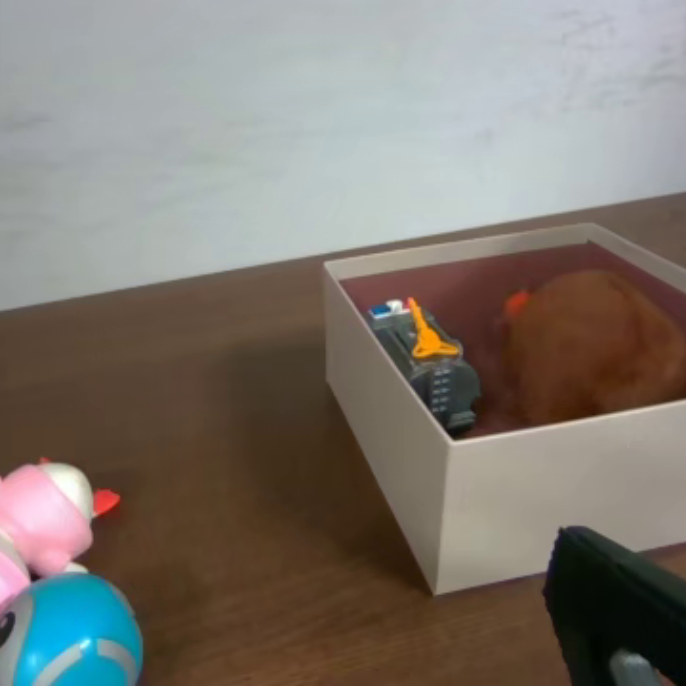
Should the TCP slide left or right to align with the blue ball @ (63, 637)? Pretty sure it's left.
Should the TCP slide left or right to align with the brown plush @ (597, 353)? Pretty sure it's right.
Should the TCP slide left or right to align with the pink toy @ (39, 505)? Pretty sure it's left.
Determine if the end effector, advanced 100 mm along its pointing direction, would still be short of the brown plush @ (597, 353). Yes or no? yes
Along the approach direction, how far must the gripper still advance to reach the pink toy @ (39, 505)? 6.6 in.
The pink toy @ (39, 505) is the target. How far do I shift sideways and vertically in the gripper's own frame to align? The alignment correction needed for the pink toy @ (39, 505) in the gripper frame is 4.2 in left and 5.2 in down.
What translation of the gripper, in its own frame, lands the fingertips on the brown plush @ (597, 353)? It's 7.2 in right, 3.1 in down and 8.9 in forward.
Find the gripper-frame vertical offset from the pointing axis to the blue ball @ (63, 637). The gripper's vertical error to the blue ball @ (63, 637), expressed in its own frame, is 4.7 in down.
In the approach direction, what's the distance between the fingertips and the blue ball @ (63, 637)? 3.2 in.
